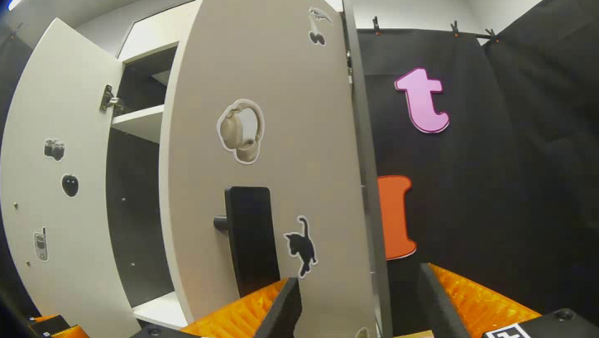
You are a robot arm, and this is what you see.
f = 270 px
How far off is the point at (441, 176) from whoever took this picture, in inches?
32.2

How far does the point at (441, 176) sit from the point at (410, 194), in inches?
5.2

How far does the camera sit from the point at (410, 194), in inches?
32.7

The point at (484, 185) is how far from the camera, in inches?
30.5

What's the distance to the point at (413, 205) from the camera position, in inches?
32.5

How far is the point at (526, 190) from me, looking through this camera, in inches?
28.4

